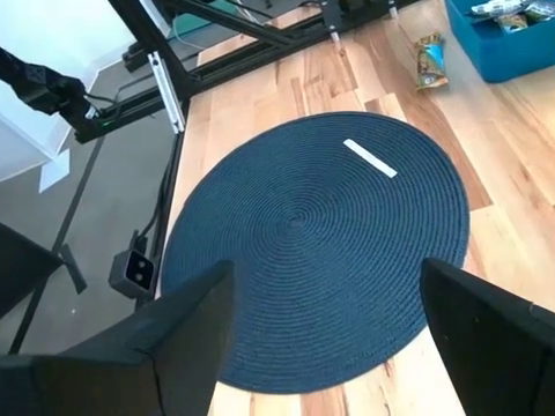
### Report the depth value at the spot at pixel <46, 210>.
243 centimeters

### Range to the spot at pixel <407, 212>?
39 centimeters

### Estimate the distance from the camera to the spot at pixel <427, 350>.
30 centimeters

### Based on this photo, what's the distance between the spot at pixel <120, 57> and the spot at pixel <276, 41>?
340 centimeters

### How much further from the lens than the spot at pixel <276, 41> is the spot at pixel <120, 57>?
286 centimeters

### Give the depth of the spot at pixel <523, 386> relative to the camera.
6 centimeters

